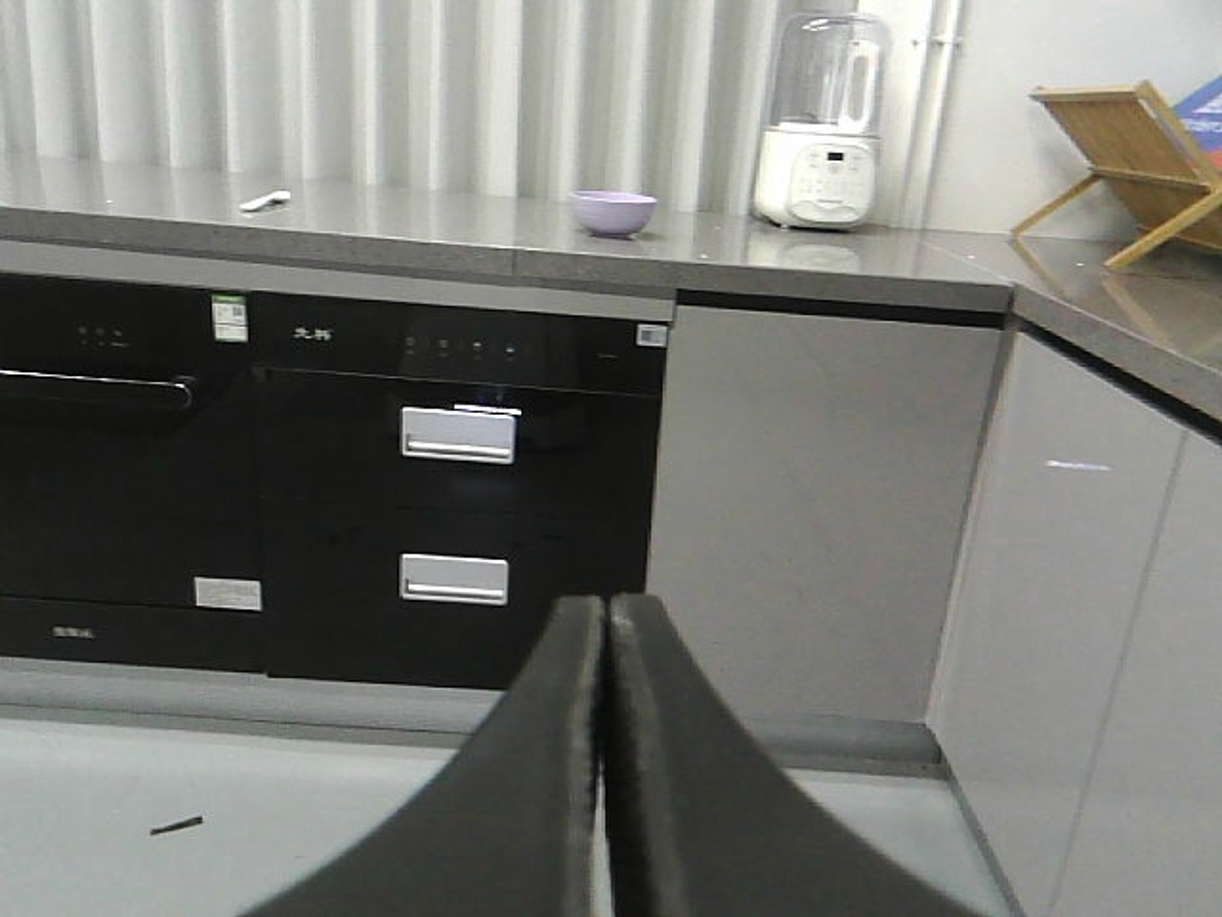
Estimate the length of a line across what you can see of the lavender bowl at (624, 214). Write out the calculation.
Real size ≈ 11.5 cm
Opposite edges: (575, 214), (652, 214)
Apparent size = 652 − 575 = 77 px
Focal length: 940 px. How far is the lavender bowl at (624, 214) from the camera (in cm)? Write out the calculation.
Distance from the camera = focal length × real size / apparent size = 940 × 11.5 / 77 = 140.4 cm
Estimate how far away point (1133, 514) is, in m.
0.997
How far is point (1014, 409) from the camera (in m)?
1.285
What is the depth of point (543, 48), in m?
1.827
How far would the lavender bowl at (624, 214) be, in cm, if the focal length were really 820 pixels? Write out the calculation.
Distance from the camera = focal length × real size / apparent size = 820 × 11.5 / 77 = 122.5 cm
